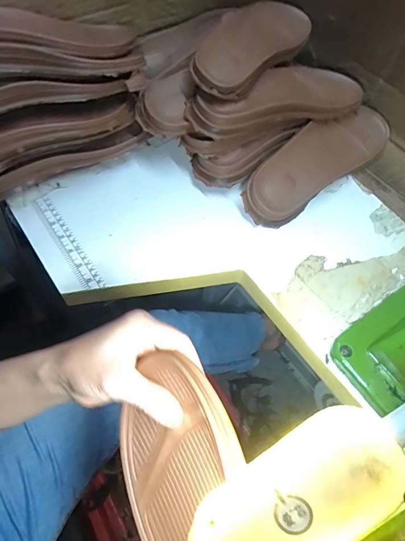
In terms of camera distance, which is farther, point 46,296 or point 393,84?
point 46,296

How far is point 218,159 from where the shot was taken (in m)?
0.512

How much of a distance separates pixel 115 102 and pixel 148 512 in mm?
459

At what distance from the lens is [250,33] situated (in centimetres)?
53.3

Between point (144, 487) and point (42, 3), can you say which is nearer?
point (144, 487)

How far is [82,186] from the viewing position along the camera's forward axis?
1.712 feet

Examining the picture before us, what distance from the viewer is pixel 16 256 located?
0.777 metres

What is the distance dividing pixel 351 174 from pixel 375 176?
0.124 feet

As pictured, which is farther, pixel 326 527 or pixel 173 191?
pixel 173 191

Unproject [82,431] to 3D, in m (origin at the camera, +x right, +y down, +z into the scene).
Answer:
(-0.157, 0.210, 0.477)

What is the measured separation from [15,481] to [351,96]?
0.695 meters

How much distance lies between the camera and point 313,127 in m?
0.532

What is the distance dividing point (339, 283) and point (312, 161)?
176 millimetres

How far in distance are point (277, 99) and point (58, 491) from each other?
586mm

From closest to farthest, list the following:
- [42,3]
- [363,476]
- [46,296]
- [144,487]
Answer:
[363,476] → [144,487] → [42,3] → [46,296]

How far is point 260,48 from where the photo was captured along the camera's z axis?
523 millimetres

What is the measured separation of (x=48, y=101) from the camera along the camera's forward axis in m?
0.436

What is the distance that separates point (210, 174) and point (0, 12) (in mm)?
320

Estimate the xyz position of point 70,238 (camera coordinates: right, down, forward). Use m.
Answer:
(-0.172, -0.042, 0.477)

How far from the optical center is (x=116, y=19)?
1.785 feet

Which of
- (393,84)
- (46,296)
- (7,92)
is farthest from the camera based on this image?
(46,296)

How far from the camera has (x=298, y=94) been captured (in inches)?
20.80

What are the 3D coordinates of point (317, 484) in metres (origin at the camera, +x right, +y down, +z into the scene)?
(0.035, 0.066, 0.112)
